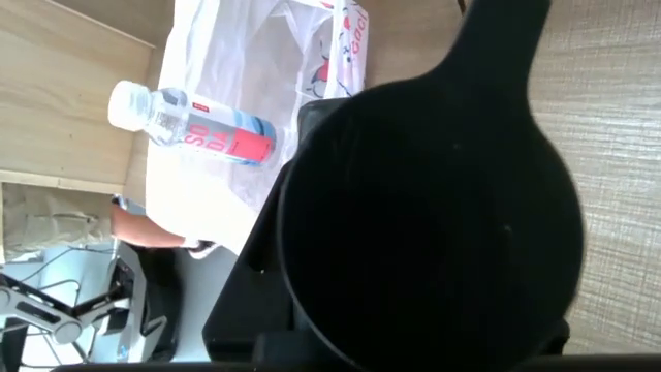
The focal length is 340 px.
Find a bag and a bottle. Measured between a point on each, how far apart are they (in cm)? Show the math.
Bag: at (266, 56), depth ≈ 45.5 cm
Bottle: at (187, 122), depth ≈ 30.6 cm
Offset across the image ≈ 12.5 cm
Depth offset = 45.5 − 30.6 = 14.9 cm
Straight-line distance = √(offset across the image² + depth offset²) = √(12.5² + 14.9²) = 19.4 cm
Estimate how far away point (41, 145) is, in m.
0.622
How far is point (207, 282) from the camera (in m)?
1.560
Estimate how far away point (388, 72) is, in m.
0.364
